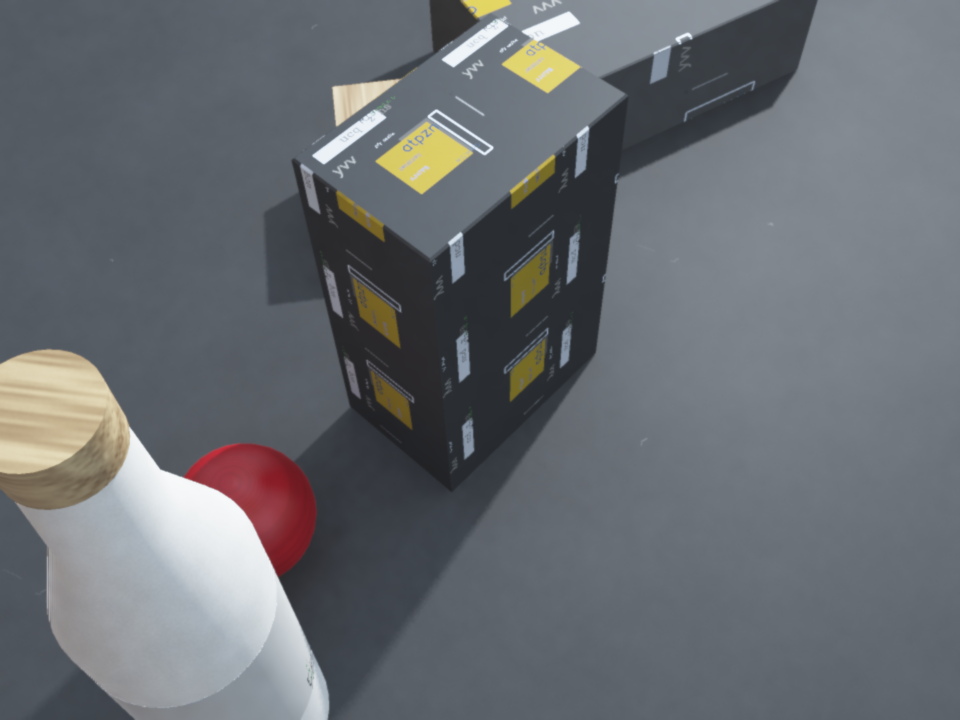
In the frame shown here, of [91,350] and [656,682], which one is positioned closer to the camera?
[656,682]

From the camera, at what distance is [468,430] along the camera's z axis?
17.36 inches

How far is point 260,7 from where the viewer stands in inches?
25.40

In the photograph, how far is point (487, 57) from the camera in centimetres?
38.2

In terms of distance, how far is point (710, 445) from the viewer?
1.573 feet

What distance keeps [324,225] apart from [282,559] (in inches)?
5.24

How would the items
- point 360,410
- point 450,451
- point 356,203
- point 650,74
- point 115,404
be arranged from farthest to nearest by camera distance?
point 650,74 → point 360,410 → point 450,451 → point 356,203 → point 115,404

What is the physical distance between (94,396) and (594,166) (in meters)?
0.212

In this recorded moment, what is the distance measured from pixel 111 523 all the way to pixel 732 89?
17.55 inches

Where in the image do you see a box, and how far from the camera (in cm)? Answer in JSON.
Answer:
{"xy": [466, 241], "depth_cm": 34.4}

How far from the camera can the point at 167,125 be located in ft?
1.947

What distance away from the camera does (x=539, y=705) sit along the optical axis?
41.9 cm

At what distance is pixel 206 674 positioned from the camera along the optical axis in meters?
0.297

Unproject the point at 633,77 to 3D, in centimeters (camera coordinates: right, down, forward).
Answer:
(7.6, -13.9, 53.4)

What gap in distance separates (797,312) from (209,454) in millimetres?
280

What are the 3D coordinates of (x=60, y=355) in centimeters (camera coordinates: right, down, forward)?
(-9.0, -0.1, 23.4)

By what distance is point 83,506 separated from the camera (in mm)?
236

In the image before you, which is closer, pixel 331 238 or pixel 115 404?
pixel 115 404
